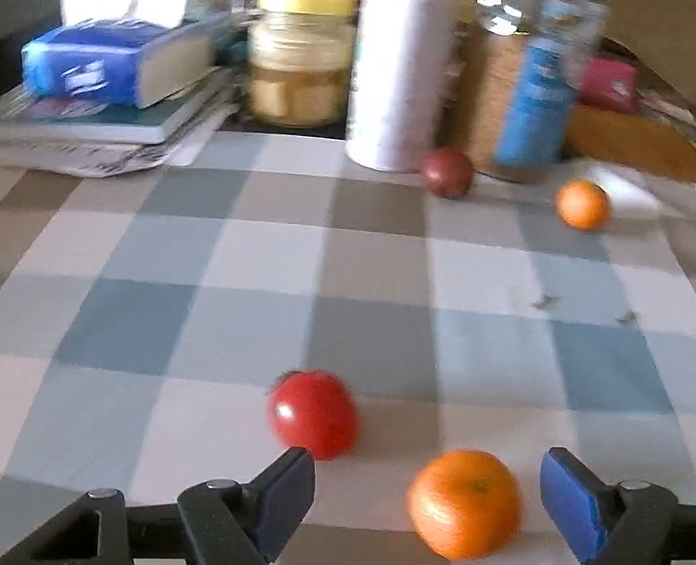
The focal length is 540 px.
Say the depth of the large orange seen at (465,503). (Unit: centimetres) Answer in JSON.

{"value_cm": 17.2}

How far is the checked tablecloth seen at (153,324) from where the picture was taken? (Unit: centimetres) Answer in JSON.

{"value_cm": 26.8}

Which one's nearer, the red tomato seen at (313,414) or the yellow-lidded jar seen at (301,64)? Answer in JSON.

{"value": "red tomato"}

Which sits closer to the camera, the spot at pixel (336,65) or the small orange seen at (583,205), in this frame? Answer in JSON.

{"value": "small orange seen at (583,205)"}

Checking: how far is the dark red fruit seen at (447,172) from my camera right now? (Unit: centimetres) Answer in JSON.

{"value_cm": 36.3}

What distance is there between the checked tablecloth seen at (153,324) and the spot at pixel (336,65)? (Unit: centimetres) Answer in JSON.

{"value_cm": 26.5}

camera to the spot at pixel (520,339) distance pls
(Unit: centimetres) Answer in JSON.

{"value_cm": 27.7}

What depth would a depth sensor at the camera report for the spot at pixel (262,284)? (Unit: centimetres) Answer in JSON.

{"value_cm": 29.7}

